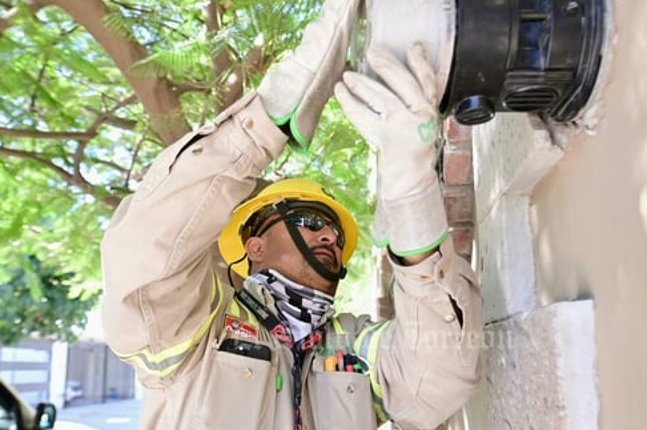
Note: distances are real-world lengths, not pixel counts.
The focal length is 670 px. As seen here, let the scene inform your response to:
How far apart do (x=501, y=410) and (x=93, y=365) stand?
96.0 ft

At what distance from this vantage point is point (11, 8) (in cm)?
515

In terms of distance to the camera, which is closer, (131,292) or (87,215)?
(131,292)

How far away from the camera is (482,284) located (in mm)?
2246

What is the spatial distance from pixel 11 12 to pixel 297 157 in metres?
2.39

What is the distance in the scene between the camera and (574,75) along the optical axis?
1.32 meters

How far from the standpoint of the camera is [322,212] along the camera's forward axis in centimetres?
238

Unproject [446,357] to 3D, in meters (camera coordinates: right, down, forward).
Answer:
(0.33, 0.39, 1.81)

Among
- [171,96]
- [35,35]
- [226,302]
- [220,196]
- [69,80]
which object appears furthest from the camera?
[69,80]

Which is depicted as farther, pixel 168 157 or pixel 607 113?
pixel 168 157

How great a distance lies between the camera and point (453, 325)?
1.79 meters

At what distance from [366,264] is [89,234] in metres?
4.85

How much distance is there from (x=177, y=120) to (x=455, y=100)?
2.90 meters

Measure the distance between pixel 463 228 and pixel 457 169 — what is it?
0.25m

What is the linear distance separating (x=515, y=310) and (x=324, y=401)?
0.64 m

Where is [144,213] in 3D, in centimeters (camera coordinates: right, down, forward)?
(-44, 0, 164)

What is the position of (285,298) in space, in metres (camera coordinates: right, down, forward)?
(-0.13, 0.28, 2.16)

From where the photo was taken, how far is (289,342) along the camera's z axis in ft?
6.82

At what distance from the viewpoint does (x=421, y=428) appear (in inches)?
80.5

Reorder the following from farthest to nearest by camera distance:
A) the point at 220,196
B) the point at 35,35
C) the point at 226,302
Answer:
the point at 35,35
the point at 226,302
the point at 220,196

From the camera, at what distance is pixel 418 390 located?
1.90 meters

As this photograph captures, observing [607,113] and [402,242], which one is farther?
[402,242]

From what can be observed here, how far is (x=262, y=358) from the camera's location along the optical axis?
1.89 m
